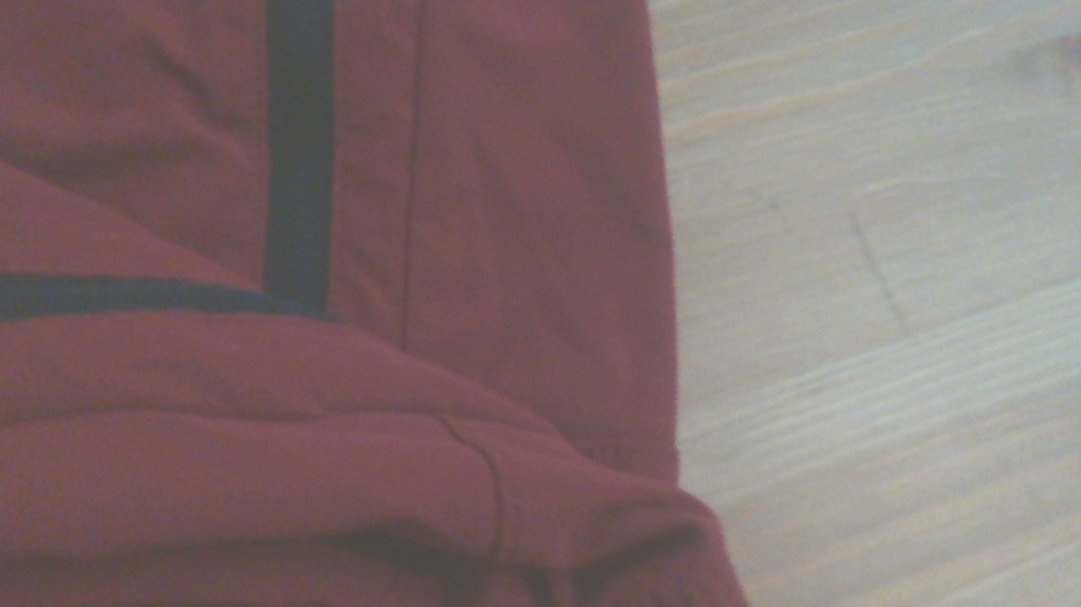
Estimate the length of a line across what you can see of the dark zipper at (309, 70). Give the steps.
Physical span ≈ 1.1 cm
Edge pixels: (269, 70), (333, 70)
Span in the image = 333 - 269 = 64 px
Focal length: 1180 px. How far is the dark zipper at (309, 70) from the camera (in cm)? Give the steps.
Depth = focal length × physical span / span in the image = 1180 × 1.1 / 64 = 20.3 cm
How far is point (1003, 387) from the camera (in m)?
0.229
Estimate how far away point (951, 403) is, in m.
0.226
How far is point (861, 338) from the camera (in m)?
0.224
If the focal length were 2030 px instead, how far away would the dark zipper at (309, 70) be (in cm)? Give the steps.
Depth = focal length × physical span / span in the image = 2030 × 1.1 / 64 = 34.9 cm
